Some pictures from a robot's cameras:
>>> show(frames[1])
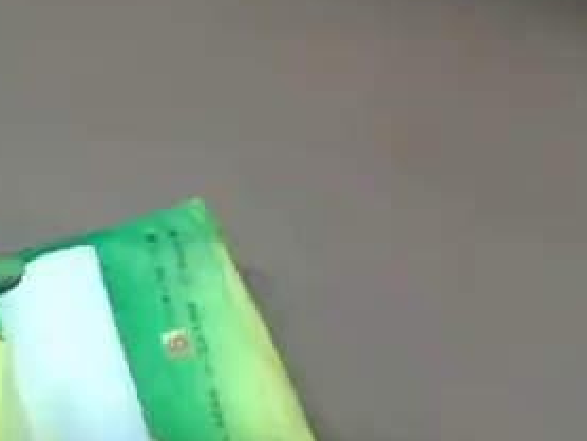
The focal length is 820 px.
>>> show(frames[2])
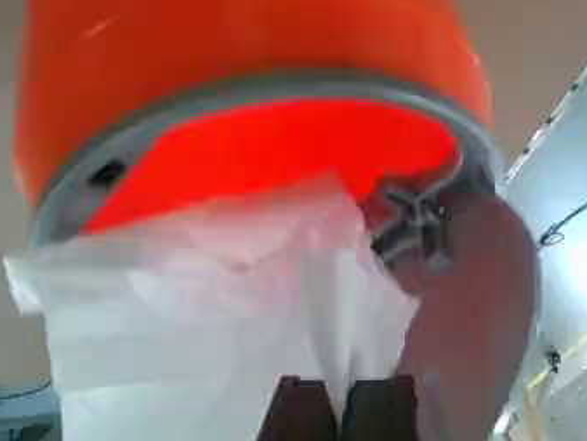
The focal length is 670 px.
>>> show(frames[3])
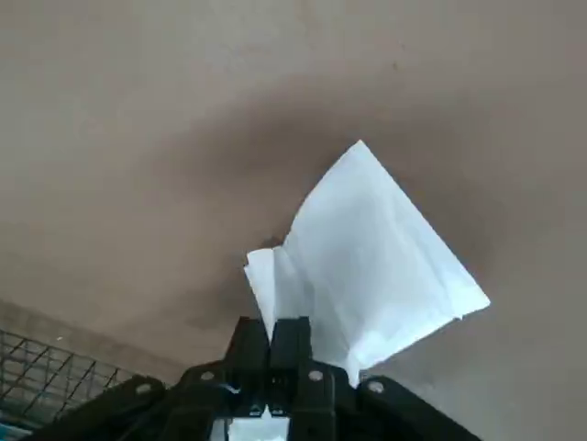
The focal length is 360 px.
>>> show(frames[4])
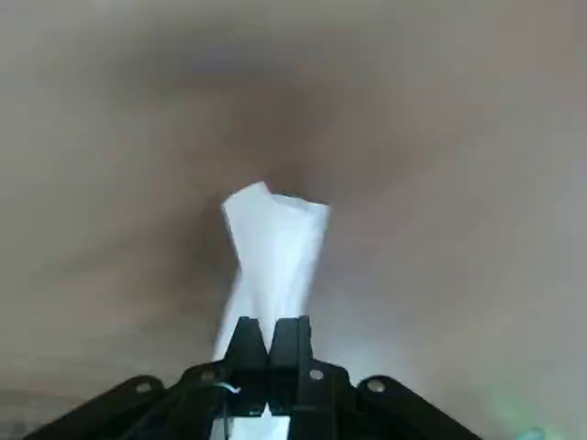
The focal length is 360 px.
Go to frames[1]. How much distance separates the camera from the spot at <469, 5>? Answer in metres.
Maybe 0.274 metres.
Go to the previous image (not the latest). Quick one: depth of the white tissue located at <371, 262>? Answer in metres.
Its depth is about 0.164 metres.
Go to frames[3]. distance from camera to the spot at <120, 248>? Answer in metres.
I'd say 0.186 metres.
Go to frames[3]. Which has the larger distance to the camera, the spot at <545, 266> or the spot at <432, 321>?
The spot at <545, 266> sits farther back.
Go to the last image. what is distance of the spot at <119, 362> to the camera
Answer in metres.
Close to 0.214 metres.
